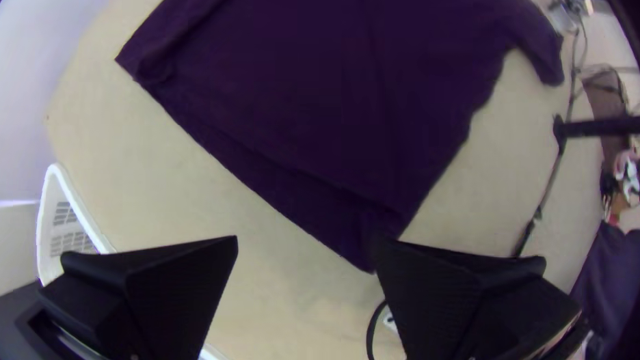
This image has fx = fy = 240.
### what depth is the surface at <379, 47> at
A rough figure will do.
roughly 8 inches

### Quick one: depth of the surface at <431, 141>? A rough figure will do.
roughly 9 inches

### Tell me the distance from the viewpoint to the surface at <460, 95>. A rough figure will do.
roughly 9 inches

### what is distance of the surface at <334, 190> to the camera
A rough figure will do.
roughly 9 inches

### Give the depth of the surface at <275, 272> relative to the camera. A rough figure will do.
roughly 9 inches

